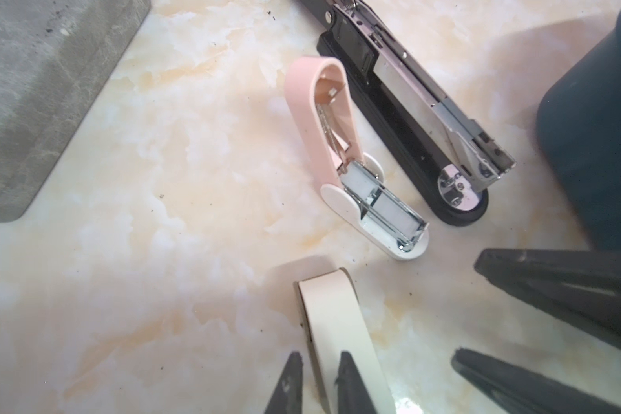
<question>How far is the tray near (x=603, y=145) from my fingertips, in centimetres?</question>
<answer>18 cm</answer>
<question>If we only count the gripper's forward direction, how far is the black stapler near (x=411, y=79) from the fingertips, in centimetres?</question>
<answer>11 cm</answer>
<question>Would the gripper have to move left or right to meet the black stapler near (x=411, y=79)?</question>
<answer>Right</answer>
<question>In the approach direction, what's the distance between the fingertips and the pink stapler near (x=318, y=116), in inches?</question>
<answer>2 in</answer>
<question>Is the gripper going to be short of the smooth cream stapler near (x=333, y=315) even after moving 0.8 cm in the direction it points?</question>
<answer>Yes</answer>
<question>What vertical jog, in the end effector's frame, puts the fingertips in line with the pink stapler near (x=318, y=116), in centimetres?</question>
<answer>7 cm up</answer>
